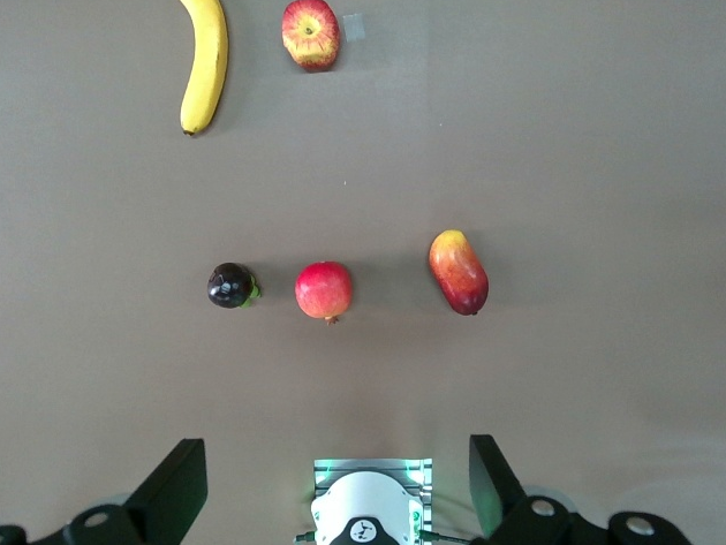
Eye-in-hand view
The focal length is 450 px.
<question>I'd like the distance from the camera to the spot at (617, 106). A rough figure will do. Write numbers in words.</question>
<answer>Fifty-seven centimetres</answer>
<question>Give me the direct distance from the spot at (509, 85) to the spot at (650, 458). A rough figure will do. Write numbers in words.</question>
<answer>Sixty-three centimetres</answer>
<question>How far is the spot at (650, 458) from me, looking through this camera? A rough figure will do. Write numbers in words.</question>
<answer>Seventy-two centimetres</answer>
